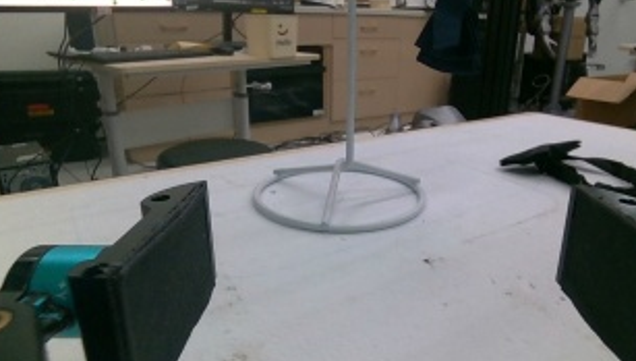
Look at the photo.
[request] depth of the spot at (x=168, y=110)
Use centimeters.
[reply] Approx. 189 centimeters
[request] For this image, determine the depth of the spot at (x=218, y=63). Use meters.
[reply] Approx. 1.47 meters
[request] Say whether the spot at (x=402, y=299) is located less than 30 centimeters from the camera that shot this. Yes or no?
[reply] Yes
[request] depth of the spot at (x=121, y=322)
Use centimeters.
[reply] Approx. 7 centimeters
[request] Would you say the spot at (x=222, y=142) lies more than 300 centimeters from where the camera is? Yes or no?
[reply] No
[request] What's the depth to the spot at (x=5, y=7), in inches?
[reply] Approx. 53 inches
